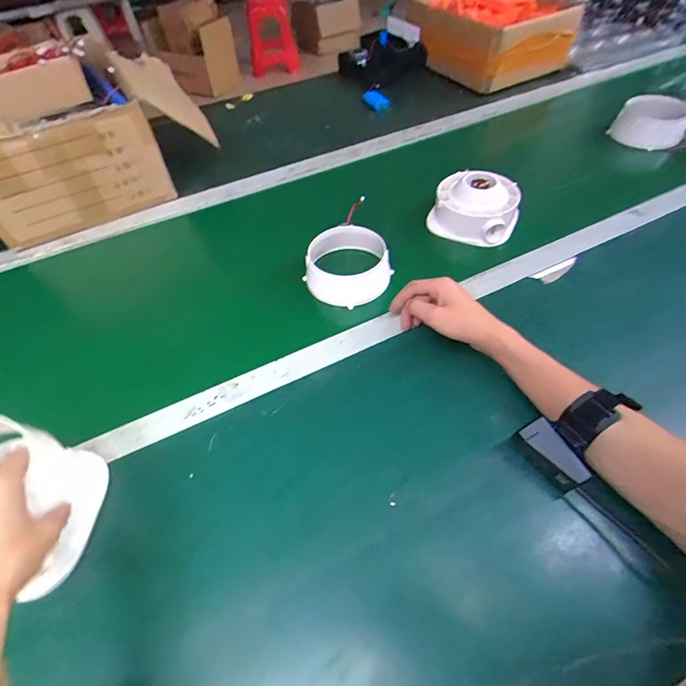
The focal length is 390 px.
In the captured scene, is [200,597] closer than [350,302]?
Yes

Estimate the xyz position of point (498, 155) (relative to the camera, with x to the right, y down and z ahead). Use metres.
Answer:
(0.435, -0.523, 1.094)

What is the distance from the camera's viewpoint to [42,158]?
58.5 cm

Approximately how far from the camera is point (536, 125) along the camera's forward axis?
0.961m

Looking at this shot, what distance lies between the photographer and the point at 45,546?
288 mm

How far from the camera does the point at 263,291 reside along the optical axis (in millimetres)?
859

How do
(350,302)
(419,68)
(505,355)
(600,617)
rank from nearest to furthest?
(600,617), (505,355), (350,302), (419,68)

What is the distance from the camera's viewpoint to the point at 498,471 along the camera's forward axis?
41.1cm

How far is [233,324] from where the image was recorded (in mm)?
868

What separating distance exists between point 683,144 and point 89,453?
3.720 ft

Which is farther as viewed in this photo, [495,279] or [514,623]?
[495,279]

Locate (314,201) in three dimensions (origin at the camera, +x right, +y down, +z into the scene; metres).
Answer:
(-0.058, -0.284, 0.785)

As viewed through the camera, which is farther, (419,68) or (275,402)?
(419,68)

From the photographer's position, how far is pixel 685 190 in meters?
0.643

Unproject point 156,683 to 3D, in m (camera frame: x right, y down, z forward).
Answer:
(-0.152, 0.278, 0.321)

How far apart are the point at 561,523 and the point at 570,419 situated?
0.331ft

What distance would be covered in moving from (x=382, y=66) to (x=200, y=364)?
0.944 meters

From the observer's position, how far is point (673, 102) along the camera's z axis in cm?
70.8

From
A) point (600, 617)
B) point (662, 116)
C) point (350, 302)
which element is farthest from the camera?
point (662, 116)

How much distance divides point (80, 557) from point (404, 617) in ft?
0.997

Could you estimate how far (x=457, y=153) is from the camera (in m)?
1.056

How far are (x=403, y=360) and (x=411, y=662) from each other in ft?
0.958

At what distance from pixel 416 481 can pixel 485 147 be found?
0.959 m
